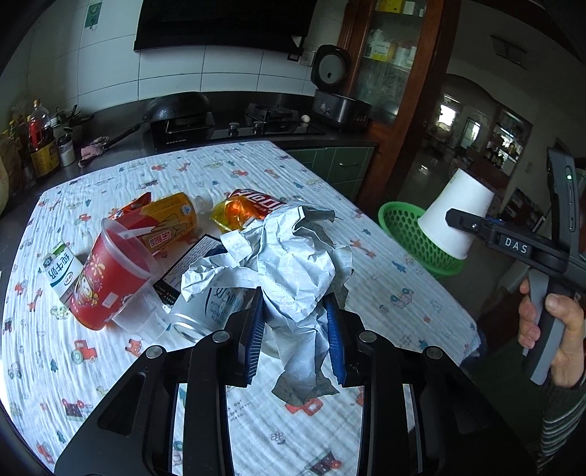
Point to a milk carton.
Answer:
(62, 271)

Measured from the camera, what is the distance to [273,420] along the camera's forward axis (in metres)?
0.170

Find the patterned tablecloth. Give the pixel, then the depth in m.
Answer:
(385, 293), 0.323 m

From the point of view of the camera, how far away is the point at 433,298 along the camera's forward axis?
329 mm

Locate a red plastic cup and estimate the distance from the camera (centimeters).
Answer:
(110,278), 16.4 centimeters

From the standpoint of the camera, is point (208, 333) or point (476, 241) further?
point (476, 241)

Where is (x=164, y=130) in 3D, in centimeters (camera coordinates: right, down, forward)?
(-51.5, -41.9, 71.7)

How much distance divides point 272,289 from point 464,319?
1.271 feet

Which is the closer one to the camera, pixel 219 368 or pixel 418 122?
pixel 219 368

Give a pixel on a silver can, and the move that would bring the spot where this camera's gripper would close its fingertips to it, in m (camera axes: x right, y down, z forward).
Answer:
[198,315], offset (-0.087, 0.036, 0.051)

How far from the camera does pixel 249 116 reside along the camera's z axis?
100.7cm

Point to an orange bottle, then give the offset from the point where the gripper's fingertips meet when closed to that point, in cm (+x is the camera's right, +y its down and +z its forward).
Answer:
[172, 220], offset (-17.1, -5.7, 15.3)

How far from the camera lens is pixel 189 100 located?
697 mm

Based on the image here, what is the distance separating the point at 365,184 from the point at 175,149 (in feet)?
3.645

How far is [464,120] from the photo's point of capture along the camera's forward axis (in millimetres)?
3806

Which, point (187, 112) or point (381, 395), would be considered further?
point (187, 112)

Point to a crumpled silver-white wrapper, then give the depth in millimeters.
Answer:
(293, 256), 109 millimeters

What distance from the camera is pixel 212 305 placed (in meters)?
0.194

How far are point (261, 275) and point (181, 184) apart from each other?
42.5cm

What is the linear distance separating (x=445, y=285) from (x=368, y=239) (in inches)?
61.19

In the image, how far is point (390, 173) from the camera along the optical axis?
3.954 feet

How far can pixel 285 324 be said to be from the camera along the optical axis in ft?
0.355

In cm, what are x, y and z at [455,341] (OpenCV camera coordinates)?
(25.8, 16.9, 26.5)
